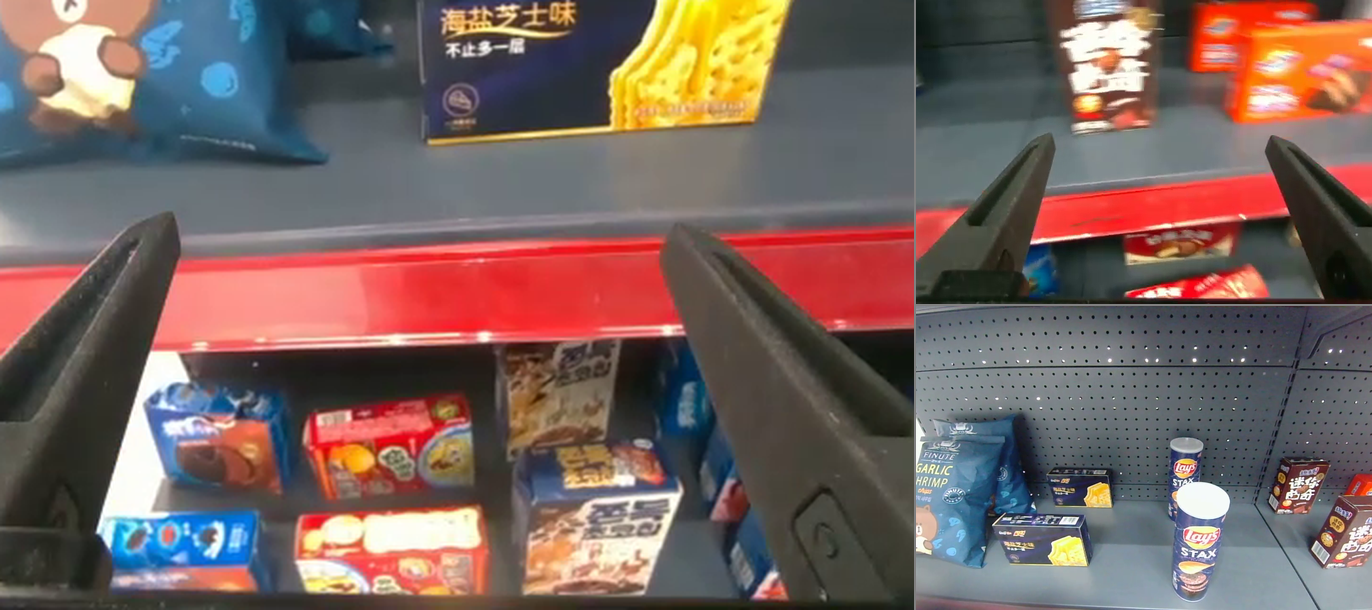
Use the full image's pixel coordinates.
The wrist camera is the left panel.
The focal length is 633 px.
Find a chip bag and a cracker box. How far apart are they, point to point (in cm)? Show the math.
Chip bag: pixel (124, 40), depth ≈ 28.0 cm
Cracker box: pixel (611, 31), depth ≈ 28.3 cm
Difference across the image ≈ 21.8 cm
Depth difference = 28.3 − 28.0 = 0.3 cm
Straight-line distance = √(difference across the image² + depth difference²) = √(21.8² + 0.3²) = 21.8 cm
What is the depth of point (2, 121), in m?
0.312
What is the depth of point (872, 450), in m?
0.073
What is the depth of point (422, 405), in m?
0.578
